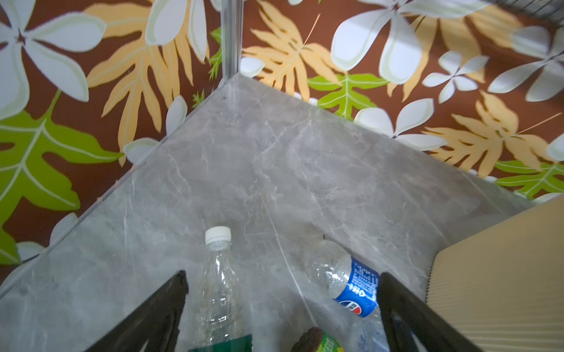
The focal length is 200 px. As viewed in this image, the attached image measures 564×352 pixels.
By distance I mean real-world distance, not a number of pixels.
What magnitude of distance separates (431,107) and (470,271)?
0.340m

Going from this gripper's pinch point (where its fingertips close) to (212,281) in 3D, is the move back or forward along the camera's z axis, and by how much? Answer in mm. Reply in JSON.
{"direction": "forward", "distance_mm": 165}

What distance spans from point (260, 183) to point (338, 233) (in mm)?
157

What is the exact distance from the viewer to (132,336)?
62 mm

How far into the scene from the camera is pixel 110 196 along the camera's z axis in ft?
0.950

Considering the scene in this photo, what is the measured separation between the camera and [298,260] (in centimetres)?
29.6

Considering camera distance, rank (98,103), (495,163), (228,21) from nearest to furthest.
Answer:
(98,103)
(228,21)
(495,163)

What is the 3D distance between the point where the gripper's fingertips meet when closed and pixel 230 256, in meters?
0.207

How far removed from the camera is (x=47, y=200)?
0.251m

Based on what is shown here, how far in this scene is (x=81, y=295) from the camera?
0.740ft

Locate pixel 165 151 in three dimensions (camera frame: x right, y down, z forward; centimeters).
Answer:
(-20.4, -3.7, 35.0)

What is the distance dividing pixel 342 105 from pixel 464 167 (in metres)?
0.357

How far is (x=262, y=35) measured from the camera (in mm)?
474

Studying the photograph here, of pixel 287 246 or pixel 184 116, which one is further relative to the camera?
pixel 184 116

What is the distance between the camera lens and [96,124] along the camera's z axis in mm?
272

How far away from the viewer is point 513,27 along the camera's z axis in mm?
329

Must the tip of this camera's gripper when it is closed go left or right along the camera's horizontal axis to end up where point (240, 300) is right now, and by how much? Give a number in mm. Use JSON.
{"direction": "left", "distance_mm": 51}

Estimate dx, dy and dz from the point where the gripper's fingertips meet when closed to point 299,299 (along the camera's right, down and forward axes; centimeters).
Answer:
(2.6, 10.8, 17.4)

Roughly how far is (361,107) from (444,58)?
0.174 metres

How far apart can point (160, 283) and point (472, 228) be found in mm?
558

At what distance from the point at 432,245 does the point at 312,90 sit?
417mm

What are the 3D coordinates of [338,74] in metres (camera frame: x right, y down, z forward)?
(0.139, -0.223, 0.476)

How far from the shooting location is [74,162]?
264 mm

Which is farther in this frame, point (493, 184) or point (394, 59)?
point (493, 184)

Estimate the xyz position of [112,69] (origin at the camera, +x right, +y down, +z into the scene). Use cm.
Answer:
(-22.6, -13.1, 26.5)

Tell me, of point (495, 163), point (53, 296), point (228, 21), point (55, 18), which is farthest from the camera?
point (495, 163)

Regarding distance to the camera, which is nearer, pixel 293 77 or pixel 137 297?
pixel 137 297
